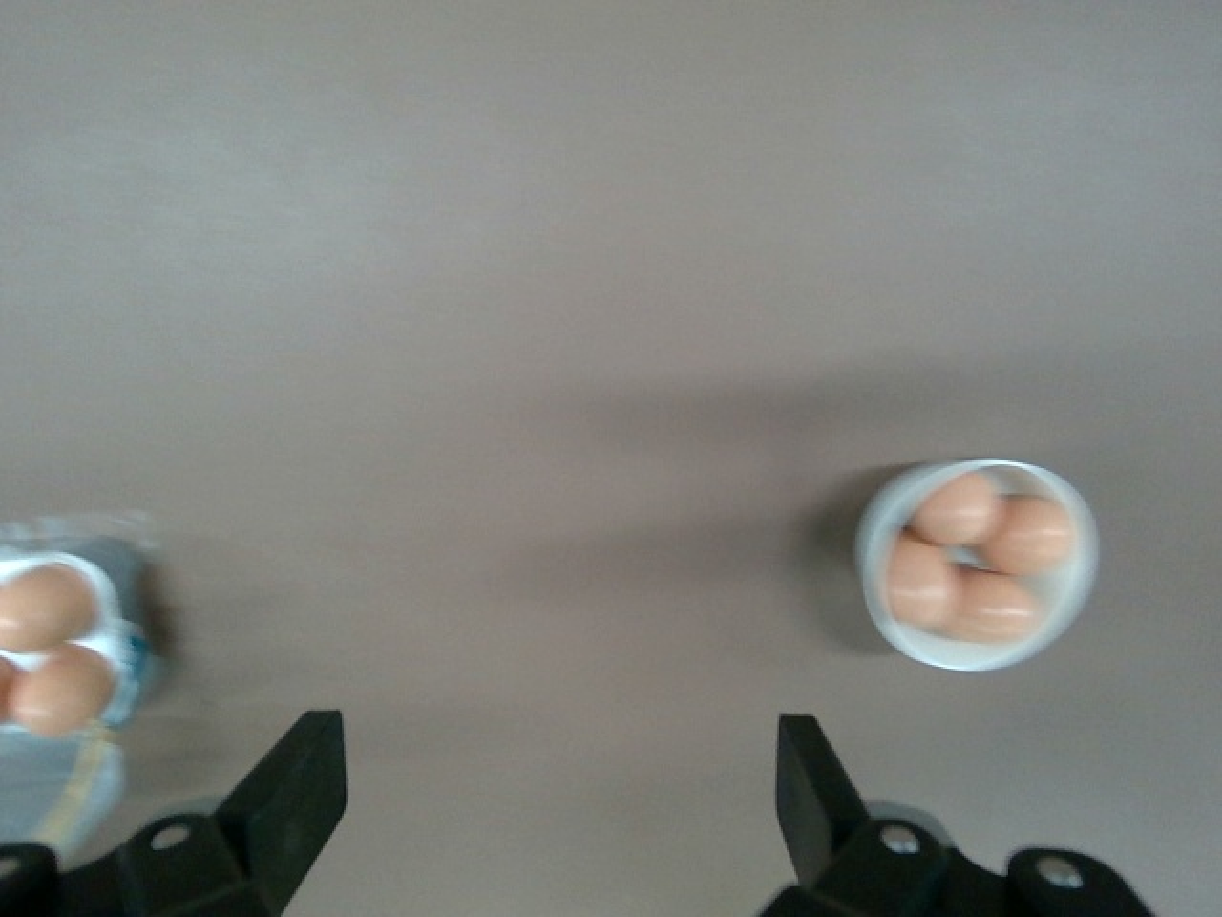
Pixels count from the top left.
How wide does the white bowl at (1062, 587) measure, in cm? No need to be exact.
12 cm.
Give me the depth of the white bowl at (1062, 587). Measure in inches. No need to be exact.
16 in.
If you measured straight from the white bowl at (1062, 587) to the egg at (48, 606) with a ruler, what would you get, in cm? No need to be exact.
52 cm.
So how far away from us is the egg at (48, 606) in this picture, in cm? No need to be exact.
35 cm.
